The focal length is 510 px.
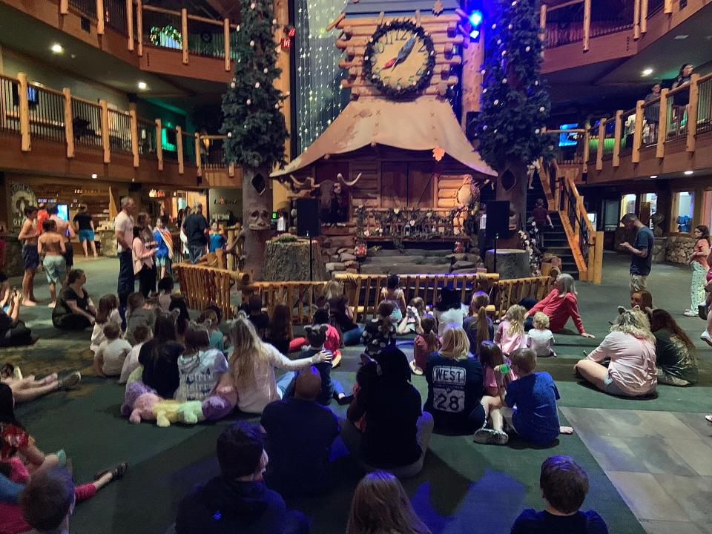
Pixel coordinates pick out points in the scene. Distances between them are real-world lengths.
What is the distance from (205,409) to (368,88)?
470 inches

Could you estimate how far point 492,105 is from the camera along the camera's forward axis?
1279 centimetres

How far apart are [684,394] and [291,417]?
14.8 ft

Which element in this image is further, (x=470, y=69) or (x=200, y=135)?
(x=200, y=135)

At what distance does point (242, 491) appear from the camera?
2293 millimetres

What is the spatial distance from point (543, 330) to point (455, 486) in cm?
350

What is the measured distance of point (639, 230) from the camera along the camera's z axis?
8.59 m

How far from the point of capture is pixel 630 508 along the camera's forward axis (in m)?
3.39

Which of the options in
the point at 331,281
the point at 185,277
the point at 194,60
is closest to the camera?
the point at 331,281

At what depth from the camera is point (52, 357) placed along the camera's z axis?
6684 mm

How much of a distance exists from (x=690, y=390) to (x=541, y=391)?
8.31ft

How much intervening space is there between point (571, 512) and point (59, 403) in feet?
16.3

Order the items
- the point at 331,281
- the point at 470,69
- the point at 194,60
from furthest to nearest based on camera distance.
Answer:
1. the point at 194,60
2. the point at 470,69
3. the point at 331,281

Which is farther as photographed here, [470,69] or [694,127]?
[470,69]

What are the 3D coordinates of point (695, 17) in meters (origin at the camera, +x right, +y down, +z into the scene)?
(8.66, -6.37, 13.02)

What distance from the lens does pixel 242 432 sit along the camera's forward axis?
7.85ft

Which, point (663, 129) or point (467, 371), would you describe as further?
point (663, 129)

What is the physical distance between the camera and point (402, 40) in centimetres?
1400

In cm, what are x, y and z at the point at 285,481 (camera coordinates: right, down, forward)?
(-47, 145, 344)

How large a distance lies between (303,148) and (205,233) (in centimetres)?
468

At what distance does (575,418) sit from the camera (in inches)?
192

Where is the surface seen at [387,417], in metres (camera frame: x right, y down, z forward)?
(0.22, 1.03, 3.51)

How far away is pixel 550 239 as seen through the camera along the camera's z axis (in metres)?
14.7
